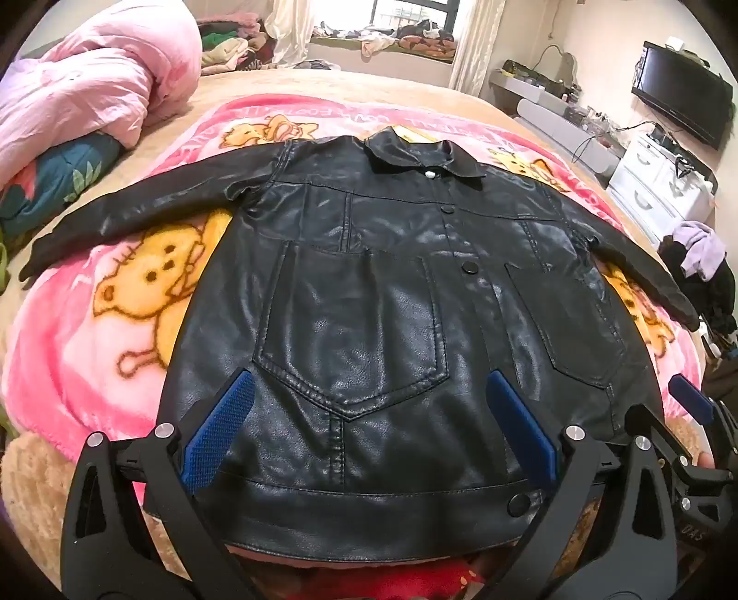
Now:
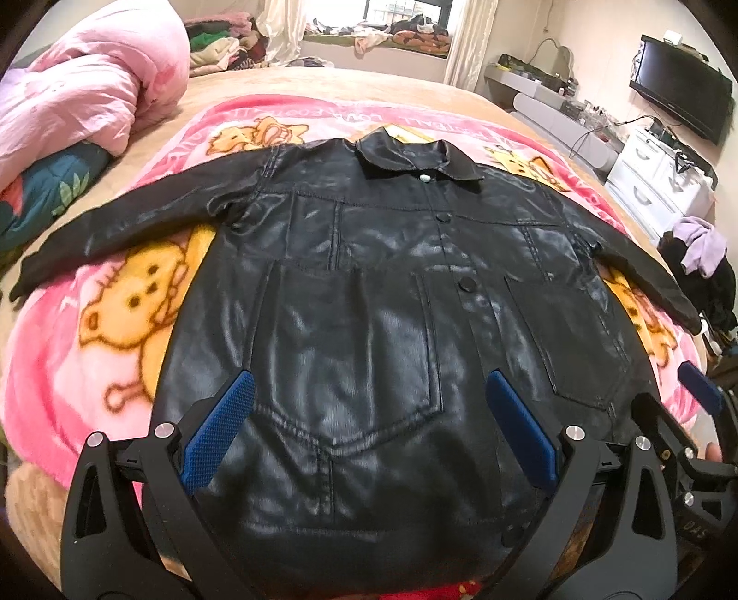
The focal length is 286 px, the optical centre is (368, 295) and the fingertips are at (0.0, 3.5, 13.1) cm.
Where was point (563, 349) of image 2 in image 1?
[561, 330]
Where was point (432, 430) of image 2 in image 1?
[440, 395]
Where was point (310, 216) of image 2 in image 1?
[323, 204]
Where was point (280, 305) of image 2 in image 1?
[296, 279]
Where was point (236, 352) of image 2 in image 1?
[253, 320]
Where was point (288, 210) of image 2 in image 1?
[301, 198]
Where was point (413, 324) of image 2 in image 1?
[420, 299]
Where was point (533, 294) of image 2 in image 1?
[533, 281]
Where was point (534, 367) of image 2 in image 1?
[534, 344]
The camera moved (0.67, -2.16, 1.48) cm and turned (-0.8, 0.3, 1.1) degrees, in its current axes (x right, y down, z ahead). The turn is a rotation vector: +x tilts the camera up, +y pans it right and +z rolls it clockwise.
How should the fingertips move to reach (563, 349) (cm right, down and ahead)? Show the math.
In image 1: (561, 330)
Lens distortion: too large to triangulate
Estimated depth ≈ 21.1 cm
Right of the camera ≈ 17.6 cm
Down from the camera ≈ 4.8 cm
Offset = (right, down, depth) - fingertips = (17.6, 4.8, 21.1) - (0.0, 3.5, 13.1) = (17.6, 1.3, 8.0) cm
Between the fingers? no
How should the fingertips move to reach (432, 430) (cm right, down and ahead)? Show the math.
In image 1: (440, 395)
Lens distortion: too large to triangulate
Estimated depth ≈ 15.7 cm
Right of the camera ≈ 3.9 cm
Down from the camera ≈ 8.2 cm
Offset = (right, down, depth) - fingertips = (3.9, 8.2, 15.7) - (0.0, 3.5, 13.1) = (3.9, 4.7, 2.6) cm
Between the fingers? no
